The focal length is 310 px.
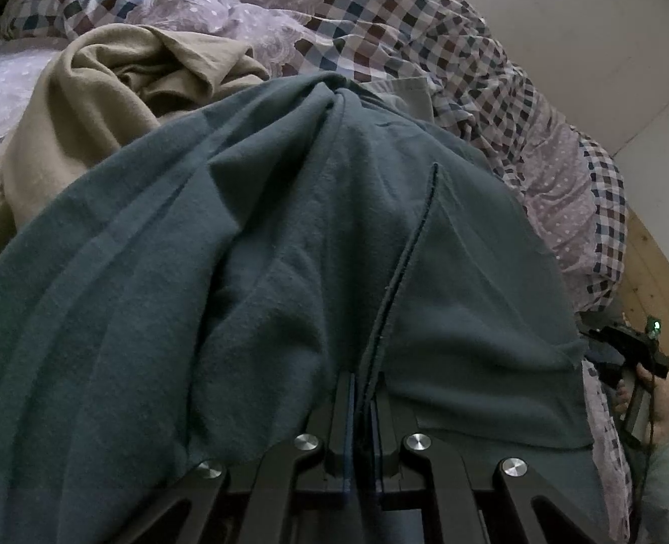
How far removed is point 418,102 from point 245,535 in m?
0.47

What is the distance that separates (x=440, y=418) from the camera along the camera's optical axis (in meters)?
0.13

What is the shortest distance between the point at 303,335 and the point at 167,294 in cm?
4.6

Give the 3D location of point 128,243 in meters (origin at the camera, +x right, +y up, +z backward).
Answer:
(-0.060, 0.010, -0.075)

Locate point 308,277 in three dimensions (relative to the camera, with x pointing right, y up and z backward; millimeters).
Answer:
(-9, -2, -109)

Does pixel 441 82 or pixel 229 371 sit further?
pixel 441 82

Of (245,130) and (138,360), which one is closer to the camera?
(138,360)

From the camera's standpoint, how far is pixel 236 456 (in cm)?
7.2

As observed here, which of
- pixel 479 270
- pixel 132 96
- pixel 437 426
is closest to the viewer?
pixel 132 96

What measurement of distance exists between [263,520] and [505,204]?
0.28 m

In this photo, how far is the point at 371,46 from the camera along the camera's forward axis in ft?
1.20

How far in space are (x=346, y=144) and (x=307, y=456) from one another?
129 millimetres

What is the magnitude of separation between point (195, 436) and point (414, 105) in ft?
1.46

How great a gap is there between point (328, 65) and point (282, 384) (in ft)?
1.29

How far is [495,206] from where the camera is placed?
0.23 metres

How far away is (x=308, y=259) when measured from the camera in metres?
0.11

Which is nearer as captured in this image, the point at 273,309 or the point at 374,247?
the point at 273,309

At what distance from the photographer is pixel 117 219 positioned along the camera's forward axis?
0.07m

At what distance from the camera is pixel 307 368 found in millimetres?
96

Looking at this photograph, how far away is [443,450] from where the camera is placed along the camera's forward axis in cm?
6.6

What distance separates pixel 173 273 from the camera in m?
0.08

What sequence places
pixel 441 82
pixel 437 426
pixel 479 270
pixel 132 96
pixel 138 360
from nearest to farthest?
pixel 138 360
pixel 132 96
pixel 437 426
pixel 479 270
pixel 441 82

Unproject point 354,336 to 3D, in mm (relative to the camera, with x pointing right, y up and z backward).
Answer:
(8, -25, -118)
